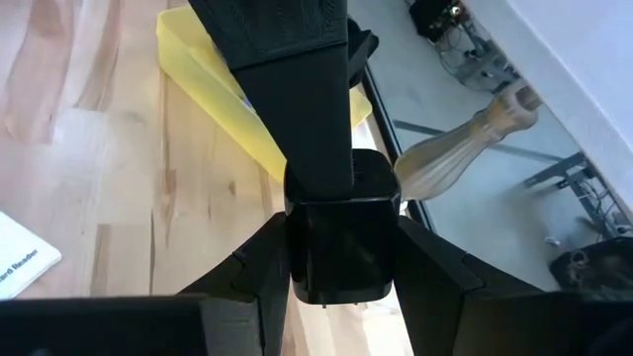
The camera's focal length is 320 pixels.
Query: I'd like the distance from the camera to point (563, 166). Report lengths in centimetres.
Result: approximately 276.2 centimetres
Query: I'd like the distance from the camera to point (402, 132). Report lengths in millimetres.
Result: approximately 2220 millimetres
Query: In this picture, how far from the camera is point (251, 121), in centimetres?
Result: approximately 37.1 centimetres
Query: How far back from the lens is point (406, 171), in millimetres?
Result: approximately 334 millimetres
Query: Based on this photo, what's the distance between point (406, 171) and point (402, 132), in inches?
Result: approximately 77.7 inches
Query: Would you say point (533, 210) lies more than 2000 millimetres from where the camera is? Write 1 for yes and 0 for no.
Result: 1
